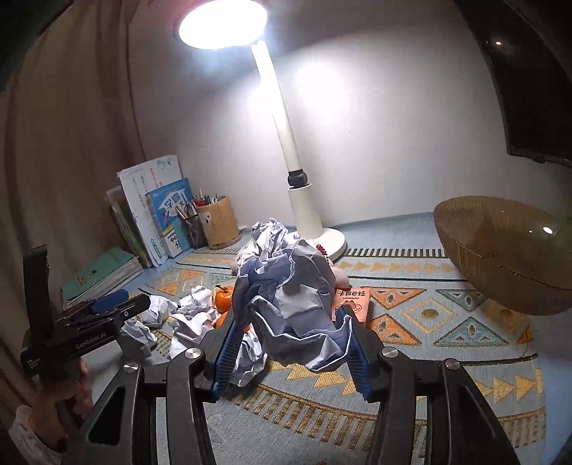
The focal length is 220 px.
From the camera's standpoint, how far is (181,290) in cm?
38.1

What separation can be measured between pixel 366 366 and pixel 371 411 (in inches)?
3.98

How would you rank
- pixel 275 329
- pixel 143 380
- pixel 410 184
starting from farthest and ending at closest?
pixel 410 184
pixel 275 329
pixel 143 380

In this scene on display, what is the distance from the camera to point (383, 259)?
30.9cm

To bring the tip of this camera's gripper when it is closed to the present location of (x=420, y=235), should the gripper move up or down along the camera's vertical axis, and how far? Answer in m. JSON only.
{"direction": "up", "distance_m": 0.063}

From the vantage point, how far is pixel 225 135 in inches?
18.98

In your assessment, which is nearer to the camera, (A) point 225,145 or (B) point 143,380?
(B) point 143,380

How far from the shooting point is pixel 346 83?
31.5cm

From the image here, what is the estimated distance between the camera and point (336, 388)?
0.509 ft

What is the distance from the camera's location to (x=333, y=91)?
1.096 feet

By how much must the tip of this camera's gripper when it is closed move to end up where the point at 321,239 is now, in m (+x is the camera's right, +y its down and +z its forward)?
(0.063, -0.057, 0.277)

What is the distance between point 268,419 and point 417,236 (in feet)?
1.147

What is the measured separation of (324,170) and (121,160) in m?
0.798

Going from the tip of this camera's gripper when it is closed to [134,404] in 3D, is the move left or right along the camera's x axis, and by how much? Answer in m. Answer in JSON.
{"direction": "left", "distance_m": 0.050}

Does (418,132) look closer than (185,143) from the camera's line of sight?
Yes

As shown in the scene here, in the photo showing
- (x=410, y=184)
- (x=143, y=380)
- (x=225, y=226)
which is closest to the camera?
(x=143, y=380)

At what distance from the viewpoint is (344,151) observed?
389 millimetres

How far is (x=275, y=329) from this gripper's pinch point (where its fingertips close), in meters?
0.025

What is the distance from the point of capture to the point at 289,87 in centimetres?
36.1

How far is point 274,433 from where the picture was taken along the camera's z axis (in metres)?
0.129

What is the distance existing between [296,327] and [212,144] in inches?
21.63

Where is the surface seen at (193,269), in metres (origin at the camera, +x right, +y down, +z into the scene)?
(-0.206, 0.041, 0.459)

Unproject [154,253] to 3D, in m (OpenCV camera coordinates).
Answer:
(-0.364, 0.007, 0.534)

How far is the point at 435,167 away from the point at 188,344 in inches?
18.57

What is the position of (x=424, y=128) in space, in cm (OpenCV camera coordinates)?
(25.1, -22.3, 30.0)

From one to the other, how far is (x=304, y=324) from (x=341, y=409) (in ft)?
0.318

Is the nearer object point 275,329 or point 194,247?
point 275,329
